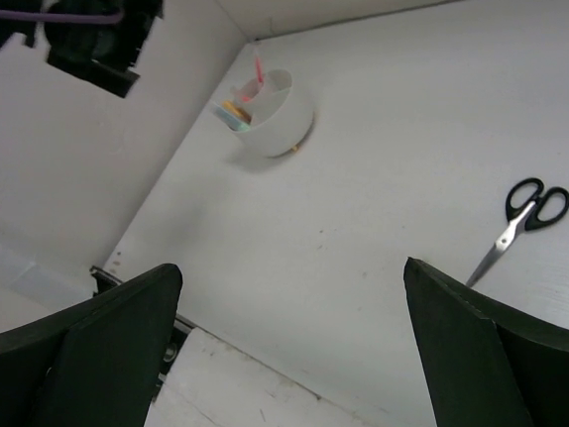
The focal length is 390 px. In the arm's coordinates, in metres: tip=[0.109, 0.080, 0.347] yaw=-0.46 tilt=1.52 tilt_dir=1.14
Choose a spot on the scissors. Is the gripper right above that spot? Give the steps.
Scissors: at (522, 218)
Where the gripper would land: (474, 410)
Offset right in the picture ≈ 0.102 m
Offset up in the picture ≈ 0.187 m
Picture right, in the arm's axes = (cos(yaw), sin(yaw)) = (cos(-0.46), sin(-0.46)) = (0.896, -0.444)
Picture up, in the arm's axes = (-sin(yaw), cos(yaw)) = (0.444, 0.896)
Move = offset right * picture right + offset up * picture up = 0.102 * (0.896, -0.444) + 0.187 * (0.444, 0.896) = (0.174, 0.122) m
New position = tip + move = (0.109, 0.080) + (0.174, 0.122) = (0.283, 0.202) m
Length of the move = sqrt(0.174^2 + 0.122^2) = 0.213 m
Lined up (within 0.02 m)? 0.213 >= 0.02, so no
